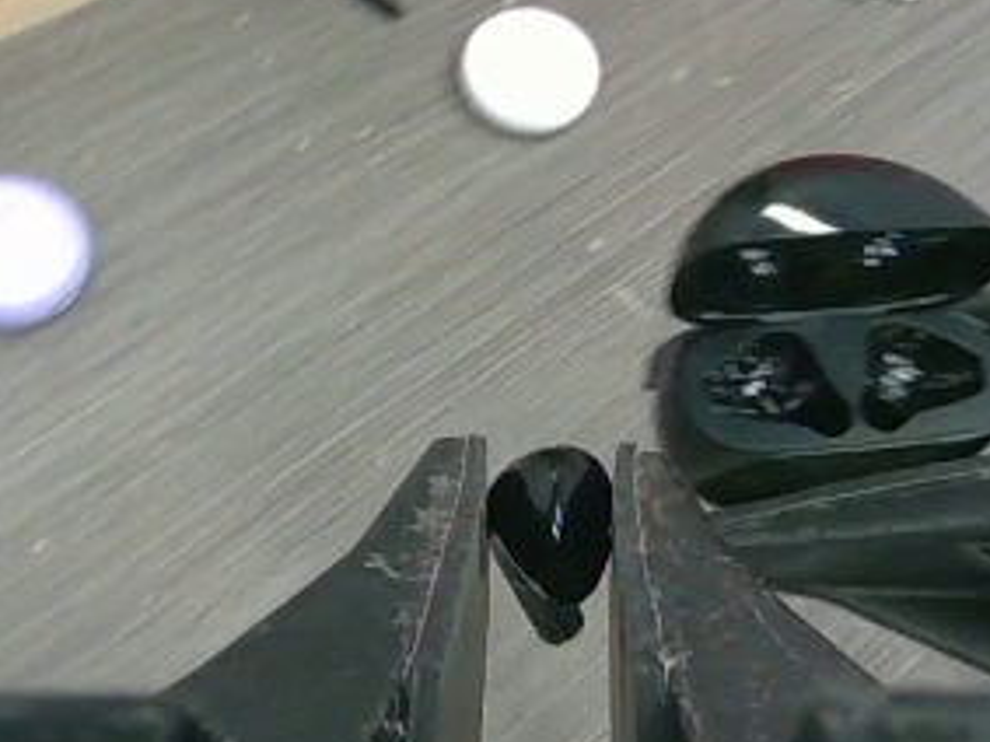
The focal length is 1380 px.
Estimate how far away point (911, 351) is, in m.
0.185
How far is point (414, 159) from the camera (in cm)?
48.2
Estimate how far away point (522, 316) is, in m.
0.462
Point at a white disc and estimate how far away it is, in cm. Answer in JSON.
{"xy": [529, 61], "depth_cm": 49.4}
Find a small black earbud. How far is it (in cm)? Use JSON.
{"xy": [550, 491], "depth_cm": 14.0}
